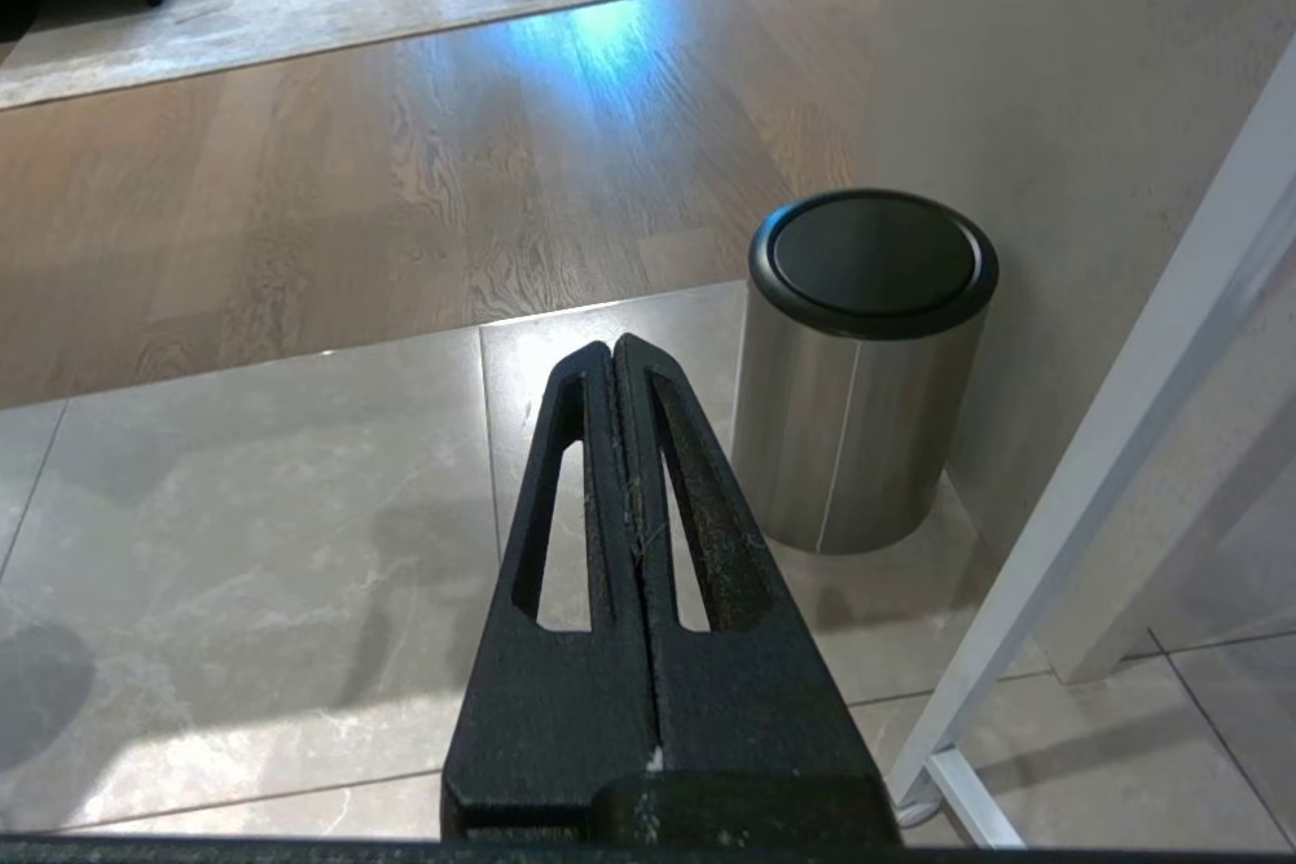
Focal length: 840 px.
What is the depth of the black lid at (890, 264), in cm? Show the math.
True size ≈ 19.5 cm
Edges: (750, 264), (996, 264)
Size in the image = 996 - 750 = 246 px
Distance from the camera = focal length * true size / size in the image = 840 * 19.5 / 246 = 66.6 cm
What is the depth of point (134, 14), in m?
1.977
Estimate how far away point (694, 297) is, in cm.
111.3
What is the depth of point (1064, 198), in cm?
62.5
